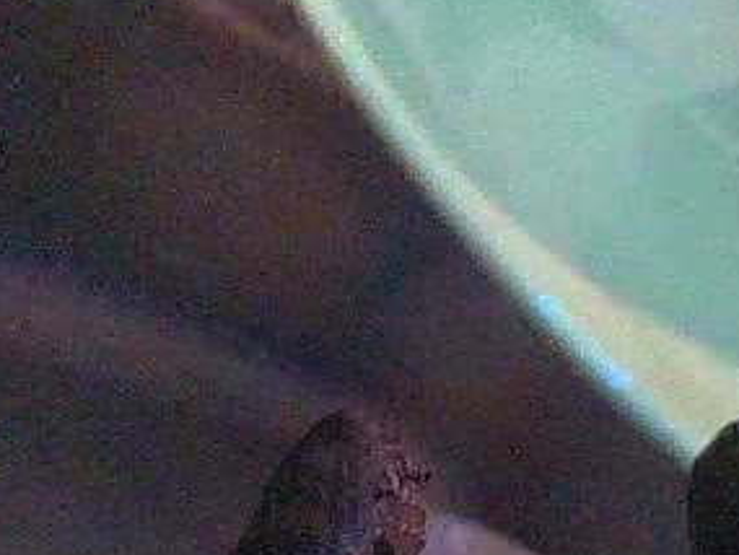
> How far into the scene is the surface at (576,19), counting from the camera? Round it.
Around 19 centimeters
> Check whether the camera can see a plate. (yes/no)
Yes
